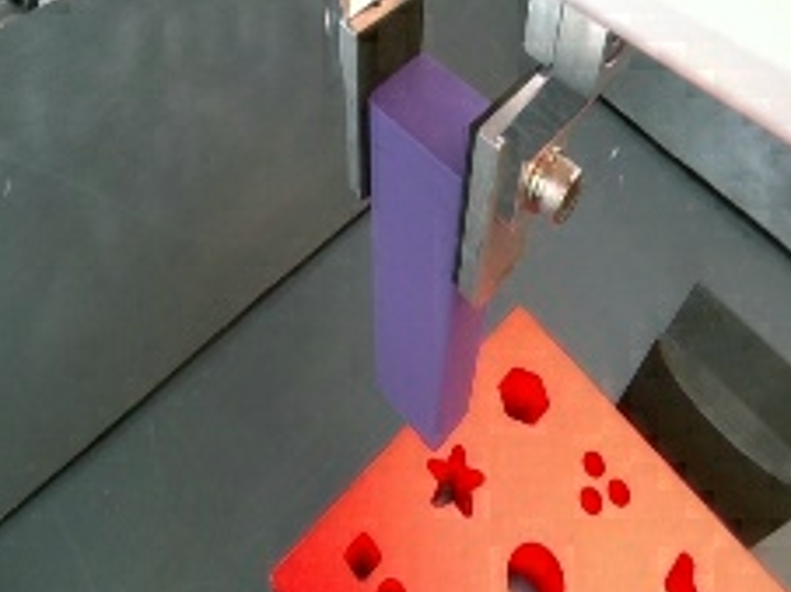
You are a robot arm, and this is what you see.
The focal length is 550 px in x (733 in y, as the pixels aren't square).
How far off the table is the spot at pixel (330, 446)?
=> 0 mm
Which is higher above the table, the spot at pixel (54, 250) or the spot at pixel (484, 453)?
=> the spot at pixel (54, 250)
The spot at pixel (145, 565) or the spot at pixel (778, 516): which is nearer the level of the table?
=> the spot at pixel (145, 565)
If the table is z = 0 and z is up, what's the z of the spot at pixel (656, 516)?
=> 49 mm
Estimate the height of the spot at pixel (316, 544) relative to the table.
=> 49 mm
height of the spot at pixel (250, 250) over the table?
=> 28 mm
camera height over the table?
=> 380 mm
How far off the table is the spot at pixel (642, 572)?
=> 49 mm
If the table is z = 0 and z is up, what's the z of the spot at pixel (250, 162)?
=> 63 mm
